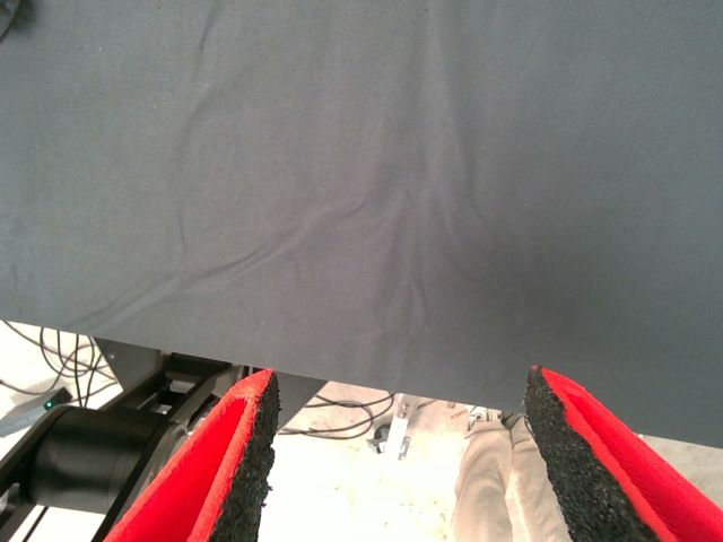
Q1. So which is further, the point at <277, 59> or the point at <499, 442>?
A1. The point at <499, 442>.

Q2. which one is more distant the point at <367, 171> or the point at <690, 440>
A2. The point at <690, 440>.

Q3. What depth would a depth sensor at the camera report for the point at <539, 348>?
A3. ~31.6 centimeters.

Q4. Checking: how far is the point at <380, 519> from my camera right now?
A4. ~161.3 centimeters.

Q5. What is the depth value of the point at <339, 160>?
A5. ~27.0 centimeters.

